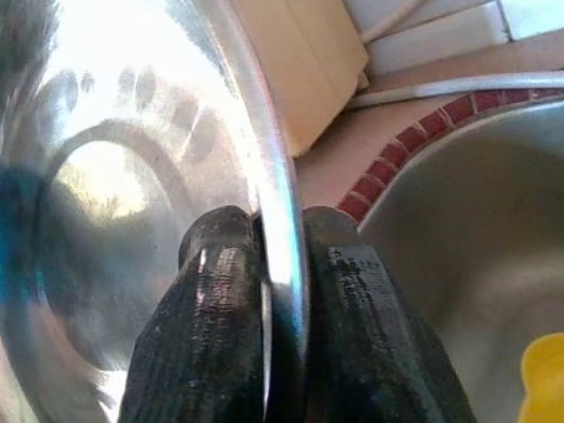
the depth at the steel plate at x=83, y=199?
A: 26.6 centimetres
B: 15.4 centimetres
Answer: B
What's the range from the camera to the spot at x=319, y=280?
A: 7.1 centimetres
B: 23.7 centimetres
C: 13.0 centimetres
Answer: A
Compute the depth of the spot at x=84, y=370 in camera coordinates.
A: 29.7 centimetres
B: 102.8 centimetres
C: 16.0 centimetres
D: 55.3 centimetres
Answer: C
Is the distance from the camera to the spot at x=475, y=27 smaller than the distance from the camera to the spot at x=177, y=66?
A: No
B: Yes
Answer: A
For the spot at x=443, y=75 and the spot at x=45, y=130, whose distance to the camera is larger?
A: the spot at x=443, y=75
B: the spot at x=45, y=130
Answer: A
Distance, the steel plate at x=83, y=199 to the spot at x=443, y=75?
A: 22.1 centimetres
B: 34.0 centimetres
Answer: B
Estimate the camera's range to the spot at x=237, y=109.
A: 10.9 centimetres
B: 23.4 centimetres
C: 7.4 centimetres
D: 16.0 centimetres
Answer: C
